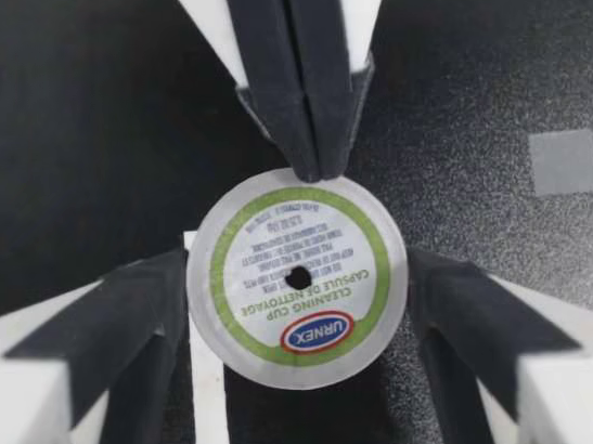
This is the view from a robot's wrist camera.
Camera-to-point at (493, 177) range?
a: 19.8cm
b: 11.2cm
a

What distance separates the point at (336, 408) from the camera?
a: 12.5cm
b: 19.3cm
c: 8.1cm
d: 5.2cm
b

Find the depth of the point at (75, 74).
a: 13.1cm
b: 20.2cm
b

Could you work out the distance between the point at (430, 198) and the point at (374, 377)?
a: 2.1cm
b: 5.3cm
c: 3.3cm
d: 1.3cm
b

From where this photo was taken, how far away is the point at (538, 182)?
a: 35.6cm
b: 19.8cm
b

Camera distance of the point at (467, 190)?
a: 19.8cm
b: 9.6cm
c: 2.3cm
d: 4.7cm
a

